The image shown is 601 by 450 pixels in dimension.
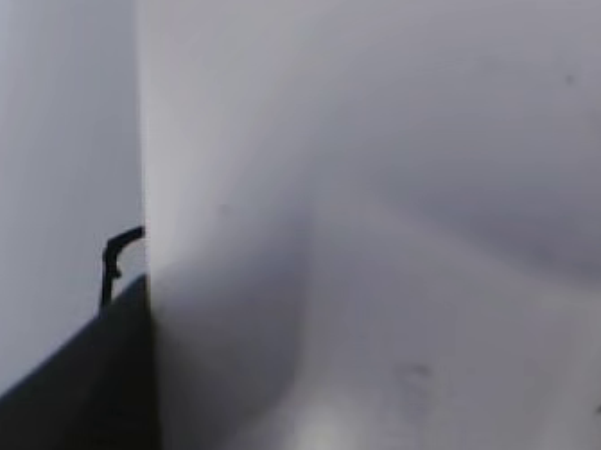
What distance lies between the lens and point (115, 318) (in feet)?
0.346

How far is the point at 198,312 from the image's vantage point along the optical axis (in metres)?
0.104

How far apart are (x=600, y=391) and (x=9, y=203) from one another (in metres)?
0.091

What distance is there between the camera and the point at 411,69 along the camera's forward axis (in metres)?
0.091

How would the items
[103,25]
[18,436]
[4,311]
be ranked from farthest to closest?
[4,311] → [103,25] → [18,436]

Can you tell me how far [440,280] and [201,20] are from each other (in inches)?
1.50

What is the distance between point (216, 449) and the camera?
0.110 m

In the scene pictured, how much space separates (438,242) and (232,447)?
0.036m

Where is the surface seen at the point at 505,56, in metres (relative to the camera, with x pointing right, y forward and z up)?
(0.021, 0.089, 0.017)

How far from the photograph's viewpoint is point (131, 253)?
0.140 metres

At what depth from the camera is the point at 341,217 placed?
97 mm

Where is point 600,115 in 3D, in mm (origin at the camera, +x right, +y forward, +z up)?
(31, 89, 11)

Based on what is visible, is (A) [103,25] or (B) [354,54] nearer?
(B) [354,54]

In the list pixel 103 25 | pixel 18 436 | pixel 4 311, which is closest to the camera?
pixel 18 436

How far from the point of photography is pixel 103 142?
0.132m

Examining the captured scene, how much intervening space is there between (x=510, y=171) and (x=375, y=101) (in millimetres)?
16

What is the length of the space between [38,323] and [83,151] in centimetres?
3.2

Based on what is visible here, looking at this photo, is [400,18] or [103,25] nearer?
[400,18]

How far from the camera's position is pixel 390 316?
100mm

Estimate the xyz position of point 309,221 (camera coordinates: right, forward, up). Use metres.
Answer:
(0.001, 0.098, 0.000)

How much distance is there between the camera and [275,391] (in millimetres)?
106

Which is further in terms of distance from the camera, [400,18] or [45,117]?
[45,117]
